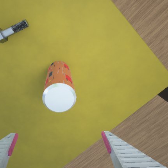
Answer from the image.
### Please compute the straight-line distance between the can seen at (59, 88) and the bolt seen at (9, 31). I need it in centimetres.
16.7 centimetres.

### What's the range from the camera to the bolt seen at (9, 31) (centimetres)?
24.5 centimetres.

### what's the gap in depth from point (29, 77) to point (122, 99)
I need it in centimetres.
7.6 centimetres.

### Which one is farther, camera-wise: point (96, 66) or the can seen at (59, 88)?
Point (96, 66).

### Which sits in front relative to the camera, point (113, 114) or point (72, 100)?
Point (72, 100).

### How much distance separates the camera from point (129, 16) (centimetres)?
91.5 centimetres.

### At what distance from the camera does point (153, 85) appear (centimetres)?
38.5 centimetres.

### Using depth, how far is point (96, 66) from point (153, 85) (centimetres)?
16.7 centimetres.

